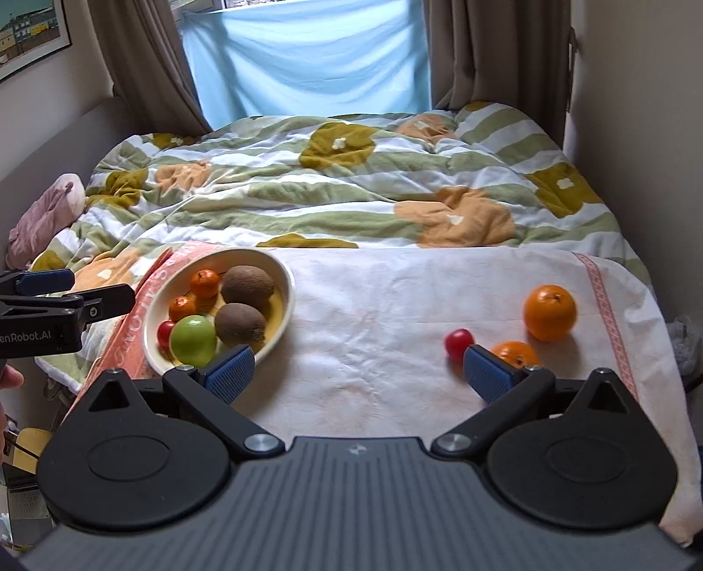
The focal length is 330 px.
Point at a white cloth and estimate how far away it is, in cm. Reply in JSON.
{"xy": [357, 363], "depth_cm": 32.0}
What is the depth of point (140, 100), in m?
1.230
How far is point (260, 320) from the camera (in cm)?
32.7
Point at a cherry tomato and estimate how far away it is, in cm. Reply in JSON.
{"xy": [457, 341], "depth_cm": 29.9}
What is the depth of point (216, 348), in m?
0.329
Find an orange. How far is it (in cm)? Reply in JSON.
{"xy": [550, 312], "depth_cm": 28.2}
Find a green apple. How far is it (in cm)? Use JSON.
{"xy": [193, 337], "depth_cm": 30.0}
